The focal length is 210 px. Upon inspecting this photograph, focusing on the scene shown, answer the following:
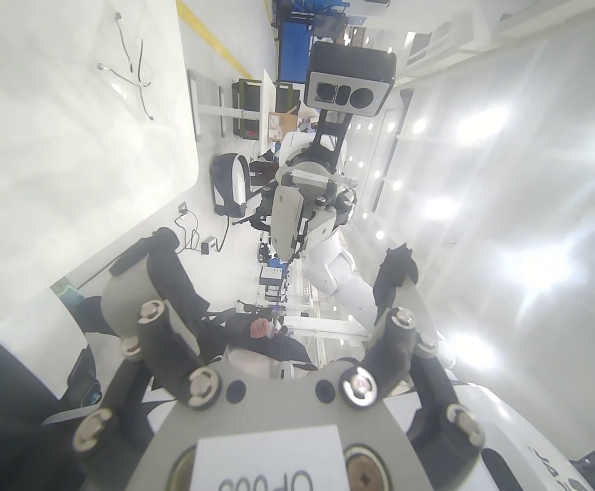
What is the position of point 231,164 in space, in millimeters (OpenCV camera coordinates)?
(-578, -837, 2177)

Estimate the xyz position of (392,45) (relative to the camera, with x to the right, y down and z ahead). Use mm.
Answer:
(2462, -4605, 4817)

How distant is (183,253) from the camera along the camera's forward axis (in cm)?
182.5

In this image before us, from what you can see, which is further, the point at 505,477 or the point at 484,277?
the point at 484,277

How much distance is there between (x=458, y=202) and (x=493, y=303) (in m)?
1.79

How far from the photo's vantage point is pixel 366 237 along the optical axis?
19.380ft

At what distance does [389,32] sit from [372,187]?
3448 mm

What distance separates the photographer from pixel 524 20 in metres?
2.95

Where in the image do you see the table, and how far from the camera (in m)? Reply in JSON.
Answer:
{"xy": [69, 153], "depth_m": 0.220}

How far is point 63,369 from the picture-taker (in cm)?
53.0

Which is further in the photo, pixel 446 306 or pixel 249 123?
pixel 446 306

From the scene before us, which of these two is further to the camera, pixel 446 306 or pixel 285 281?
pixel 285 281

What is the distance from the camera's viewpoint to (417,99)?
4.63 metres

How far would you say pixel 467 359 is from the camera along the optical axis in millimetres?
3477

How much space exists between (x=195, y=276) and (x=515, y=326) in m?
4.36

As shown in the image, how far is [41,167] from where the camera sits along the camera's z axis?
196 millimetres

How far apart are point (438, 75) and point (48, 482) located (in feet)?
21.37

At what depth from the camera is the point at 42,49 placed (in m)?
0.19
